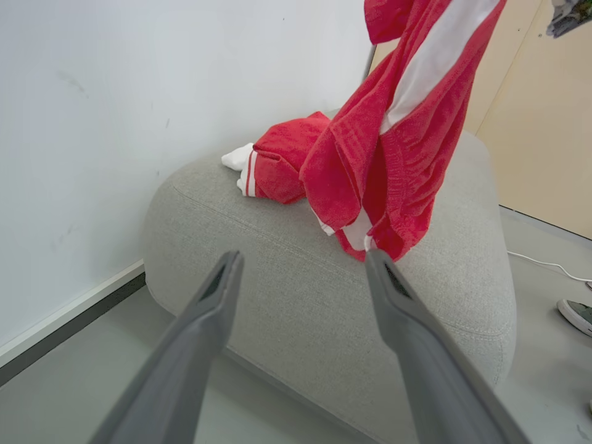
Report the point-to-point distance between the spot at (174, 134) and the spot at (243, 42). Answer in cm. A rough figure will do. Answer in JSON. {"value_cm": 28}
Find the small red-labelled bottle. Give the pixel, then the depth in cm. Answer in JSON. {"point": null, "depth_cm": null}
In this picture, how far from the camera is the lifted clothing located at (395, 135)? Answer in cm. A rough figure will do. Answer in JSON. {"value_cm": 28}
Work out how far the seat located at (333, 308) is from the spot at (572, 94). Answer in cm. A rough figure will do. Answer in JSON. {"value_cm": 157}
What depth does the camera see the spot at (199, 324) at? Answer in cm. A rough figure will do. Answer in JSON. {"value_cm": 8}
